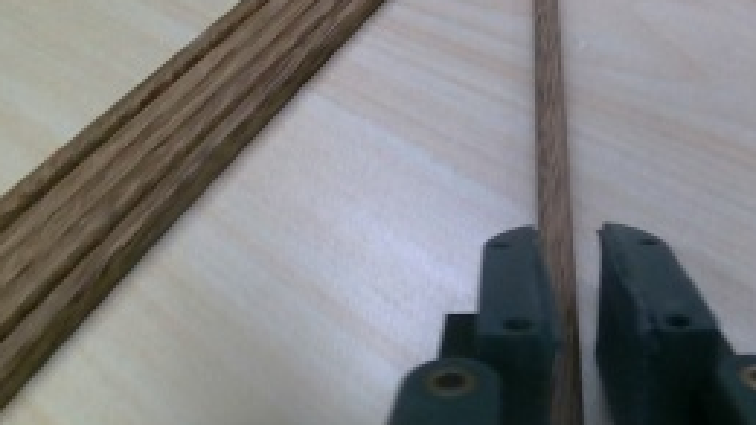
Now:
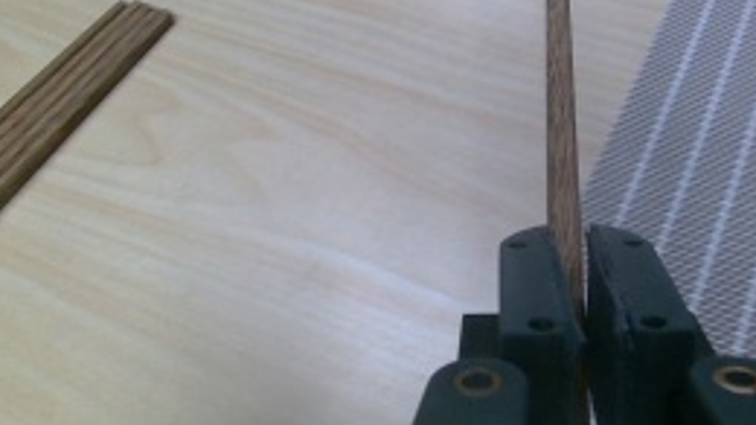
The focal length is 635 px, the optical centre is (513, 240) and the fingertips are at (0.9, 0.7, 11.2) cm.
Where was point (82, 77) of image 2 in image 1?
out of view
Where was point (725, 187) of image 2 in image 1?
out of view
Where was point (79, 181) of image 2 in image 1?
[437, 23]
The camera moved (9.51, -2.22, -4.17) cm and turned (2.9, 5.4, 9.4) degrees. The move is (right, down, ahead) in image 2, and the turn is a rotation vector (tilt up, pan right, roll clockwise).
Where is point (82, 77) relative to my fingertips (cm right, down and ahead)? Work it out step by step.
In image 1: out of view, so can't triangulate
Depth ≈ 21.7 cm
Right of the camera ≈ -14.9 cm
Down from the camera ≈ -5.7 cm
Offset = (right, down, depth) − fingertips = (-14.9, -5.7, 21.7) − (0.9, 0.7, 11.2) = (-15.8, -6.4, 10.5) cm
Between the fingers? no
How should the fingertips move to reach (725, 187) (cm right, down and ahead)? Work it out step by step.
In image 1: out of view, so can't triangulate
Depth ≈ 17.3 cm
Right of the camera = (x − centre x) × depth / focal length = (725 − 513) × 17.3 / 635 = 5.8 cm
Down from the camera = (y − centre y) × depth / focal length = (187 − 240) × 17.3 / 635 = -1.4 cm
Offset = (right, down, depth) − fingertips = (5.8, -1.4, 17.3) − (0.9, 0.7, 11.2) = (4.9, -2.1, 6.1) cm
Between the fingers? no
